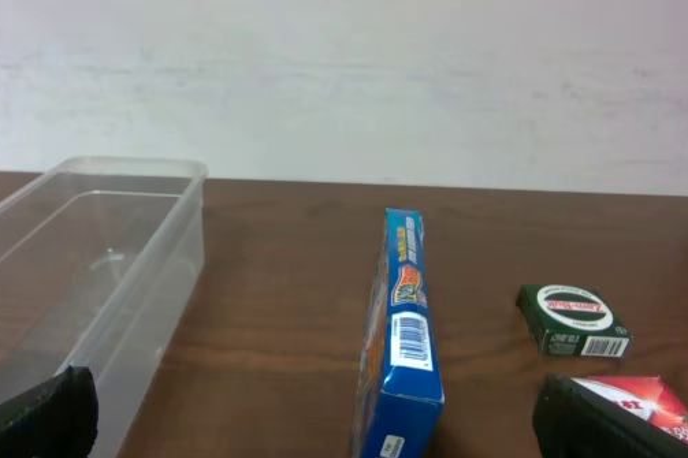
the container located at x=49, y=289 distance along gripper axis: 24.4 cm
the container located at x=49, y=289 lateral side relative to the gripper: left
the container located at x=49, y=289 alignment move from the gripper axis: left by 22.2 cm / down by 11.5 cm
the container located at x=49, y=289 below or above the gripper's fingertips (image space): above
